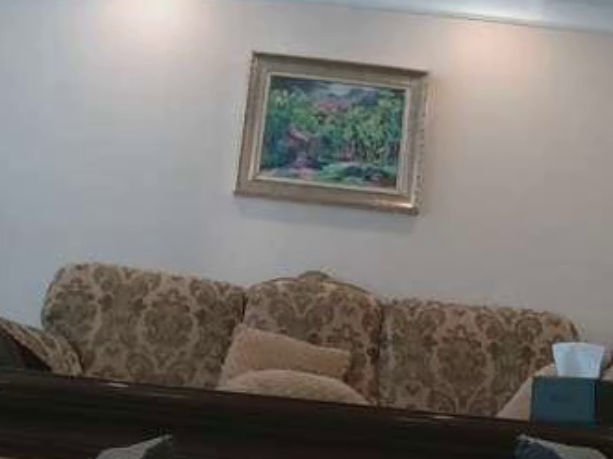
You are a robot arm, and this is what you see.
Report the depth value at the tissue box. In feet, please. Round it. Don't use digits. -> Four feet.
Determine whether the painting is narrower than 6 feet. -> Yes.
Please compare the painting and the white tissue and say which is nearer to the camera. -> The white tissue.
